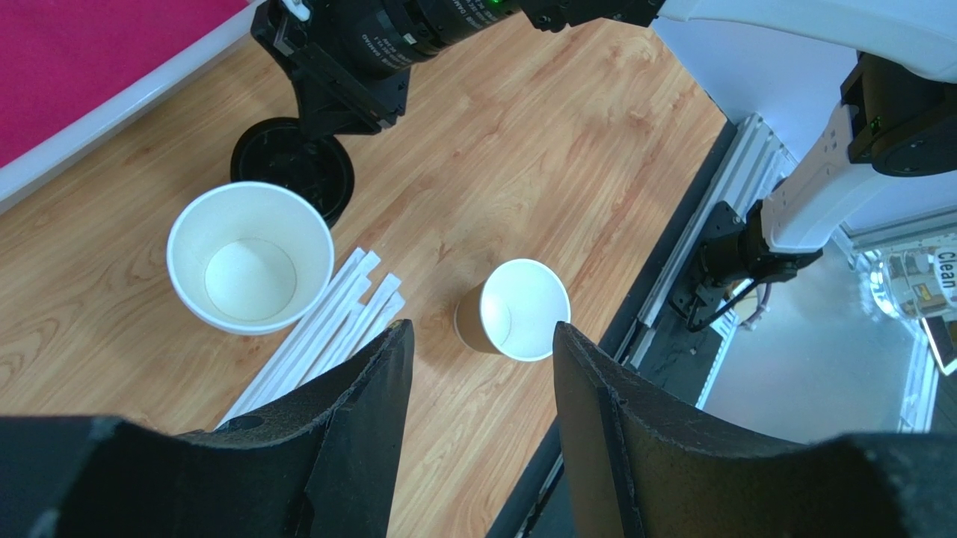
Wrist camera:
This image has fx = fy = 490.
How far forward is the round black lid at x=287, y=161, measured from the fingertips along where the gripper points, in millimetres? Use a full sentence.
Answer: The remaining forward travel before the fingers are even with the round black lid at x=287, y=161 is 236mm.
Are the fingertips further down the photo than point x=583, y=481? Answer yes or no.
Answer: No.
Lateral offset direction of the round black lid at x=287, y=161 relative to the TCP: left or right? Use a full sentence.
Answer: From the hand's current position, the round black lid at x=287, y=161 is to the left.
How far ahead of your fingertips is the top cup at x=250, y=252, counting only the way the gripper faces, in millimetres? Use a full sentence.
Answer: Along where the gripper points, the separation between its tips and the top cup at x=250, y=252 is 155mm.
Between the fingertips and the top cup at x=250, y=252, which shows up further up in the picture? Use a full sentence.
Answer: In the picture, the top cup at x=250, y=252 appears further up.
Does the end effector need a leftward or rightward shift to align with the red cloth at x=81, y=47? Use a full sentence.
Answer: Relative to my fingers, the red cloth at x=81, y=47 is on my left.
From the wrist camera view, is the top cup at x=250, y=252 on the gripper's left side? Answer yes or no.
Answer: Yes
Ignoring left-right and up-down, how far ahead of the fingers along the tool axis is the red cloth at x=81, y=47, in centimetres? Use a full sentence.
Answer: Looking down the gripper's axis, the fingertips are behind the red cloth at x=81, y=47 by 23.1cm.
